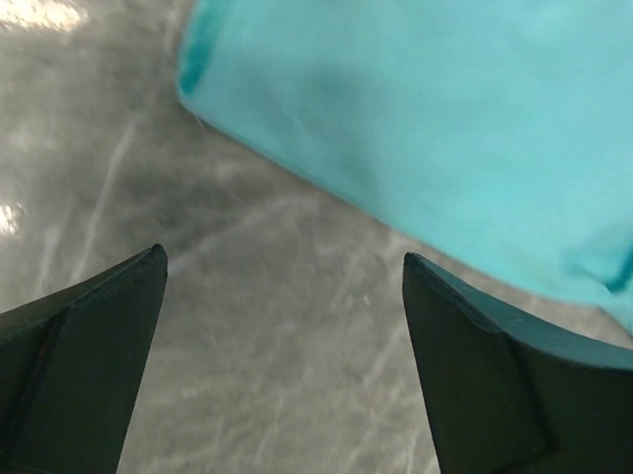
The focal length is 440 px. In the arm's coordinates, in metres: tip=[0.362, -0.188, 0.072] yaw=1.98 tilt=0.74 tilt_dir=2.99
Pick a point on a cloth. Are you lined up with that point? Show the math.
Cloth: at (462, 85)
Spot straight below the gripper: (233, 216)
Offset right in the picture ≈ 0.124 m
Offset up in the picture ≈ 0.060 m
Picture right, in the arm's axes = (cos(yaw), sin(yaw)) = (cos(1.98), sin(1.98)) = (-0.398, 0.917)
Picture up, in the arm's axes = (-sin(yaw), cos(yaw)) = (-0.917, -0.398)
Move = offset right × picture right + offset up × picture up = 0.124 × (-0.398, 0.917) + 0.060 × (-0.917, -0.398) = (-0.104, 0.090) m
New position = tip + move = (0.362, -0.188) + (-0.104, 0.090) = (0.258, -0.098) m
Distance to move = √((-0.104)² + 0.090²) = 0.138 m
Lined up (within 0.02 m)? 0.138 ≥ 0.02, so no
